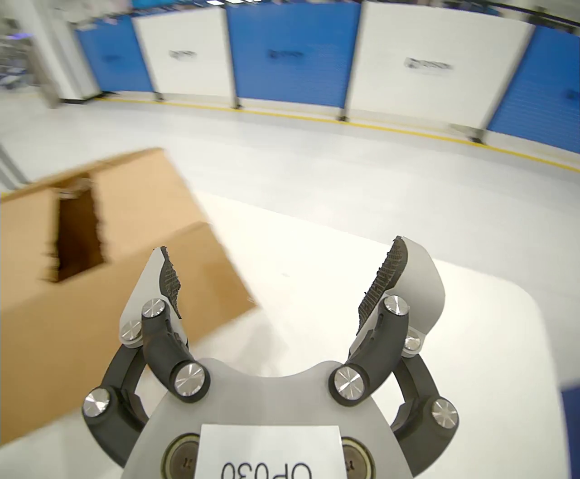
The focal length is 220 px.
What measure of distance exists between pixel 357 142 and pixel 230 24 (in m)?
1.972

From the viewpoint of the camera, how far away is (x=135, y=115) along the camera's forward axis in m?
2.828

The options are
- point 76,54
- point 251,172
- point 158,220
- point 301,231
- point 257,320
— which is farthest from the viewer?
point 76,54

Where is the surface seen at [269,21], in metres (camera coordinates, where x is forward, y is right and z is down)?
(2.147, -0.011, -2.234)

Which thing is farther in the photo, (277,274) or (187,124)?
(187,124)

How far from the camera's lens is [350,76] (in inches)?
85.89

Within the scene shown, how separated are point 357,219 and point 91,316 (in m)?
1.343

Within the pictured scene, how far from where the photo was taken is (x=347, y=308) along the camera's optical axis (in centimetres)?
34.8

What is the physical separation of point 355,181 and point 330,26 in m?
1.662

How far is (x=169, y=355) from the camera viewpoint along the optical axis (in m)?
0.071

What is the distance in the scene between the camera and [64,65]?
3.118 meters

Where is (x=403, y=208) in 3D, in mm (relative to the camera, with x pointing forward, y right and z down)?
(1388, 866, -170)

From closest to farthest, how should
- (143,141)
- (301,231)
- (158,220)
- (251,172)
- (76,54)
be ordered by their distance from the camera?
(158,220) < (301,231) < (251,172) < (143,141) < (76,54)

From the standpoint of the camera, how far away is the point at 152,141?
2256mm

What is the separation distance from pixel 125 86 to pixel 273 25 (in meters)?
2.793

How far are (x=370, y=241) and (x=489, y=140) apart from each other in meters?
2.737

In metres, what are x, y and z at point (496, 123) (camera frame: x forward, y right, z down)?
(1.867, 2.217, -1.095)

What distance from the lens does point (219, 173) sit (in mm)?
1759

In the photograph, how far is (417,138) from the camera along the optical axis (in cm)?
210.2

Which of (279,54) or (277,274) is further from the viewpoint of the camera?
(279,54)

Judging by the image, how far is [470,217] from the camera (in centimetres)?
131.0

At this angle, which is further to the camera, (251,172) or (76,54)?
(76,54)

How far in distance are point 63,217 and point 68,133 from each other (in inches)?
129.04
